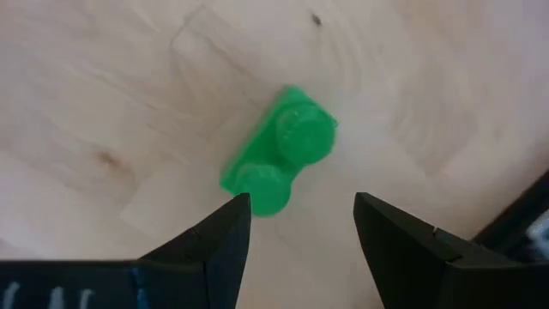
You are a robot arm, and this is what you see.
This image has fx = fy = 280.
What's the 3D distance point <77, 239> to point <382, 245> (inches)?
6.6 inches

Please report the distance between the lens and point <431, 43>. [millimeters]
153 millimeters

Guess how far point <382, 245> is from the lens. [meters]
0.083 meters

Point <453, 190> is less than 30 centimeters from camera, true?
yes

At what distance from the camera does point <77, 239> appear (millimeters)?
159 millimeters

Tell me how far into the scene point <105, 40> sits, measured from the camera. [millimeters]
131 millimeters

